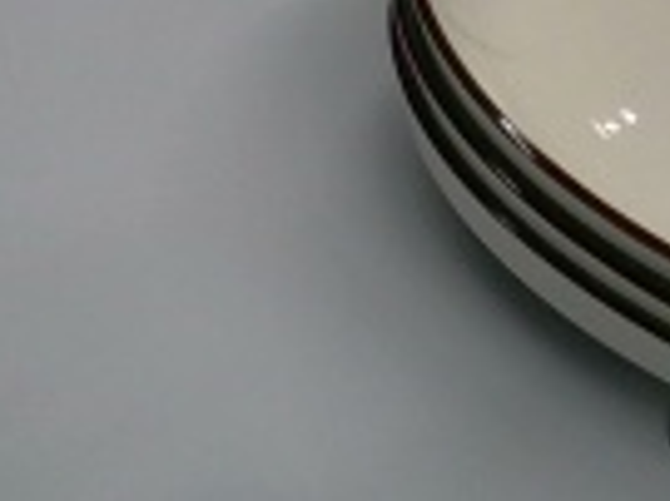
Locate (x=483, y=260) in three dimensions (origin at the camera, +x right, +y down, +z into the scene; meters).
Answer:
(0.029, 0.002, 0.237)

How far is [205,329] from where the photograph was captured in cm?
20.9

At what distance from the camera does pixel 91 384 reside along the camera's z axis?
7.66 inches

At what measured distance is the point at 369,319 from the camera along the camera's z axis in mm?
220

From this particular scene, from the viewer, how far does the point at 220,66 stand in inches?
10.38

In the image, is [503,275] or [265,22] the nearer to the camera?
[503,275]

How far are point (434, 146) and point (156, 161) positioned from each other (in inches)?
2.51

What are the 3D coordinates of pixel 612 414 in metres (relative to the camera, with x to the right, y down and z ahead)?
(0.049, 0.030, 0.217)

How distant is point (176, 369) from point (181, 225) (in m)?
0.037

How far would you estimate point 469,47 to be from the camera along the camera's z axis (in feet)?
0.833

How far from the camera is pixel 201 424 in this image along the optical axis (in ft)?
0.640

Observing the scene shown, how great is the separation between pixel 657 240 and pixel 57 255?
0.356 ft

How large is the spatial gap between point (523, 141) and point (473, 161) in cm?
1.1

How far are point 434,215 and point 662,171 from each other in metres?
0.049

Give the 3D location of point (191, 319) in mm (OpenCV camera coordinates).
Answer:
(-28, 14, 210)

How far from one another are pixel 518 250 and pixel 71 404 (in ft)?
0.272

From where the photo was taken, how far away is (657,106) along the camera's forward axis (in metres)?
0.265

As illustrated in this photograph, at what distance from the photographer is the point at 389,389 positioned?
0.210 metres

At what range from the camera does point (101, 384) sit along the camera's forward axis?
0.640 feet
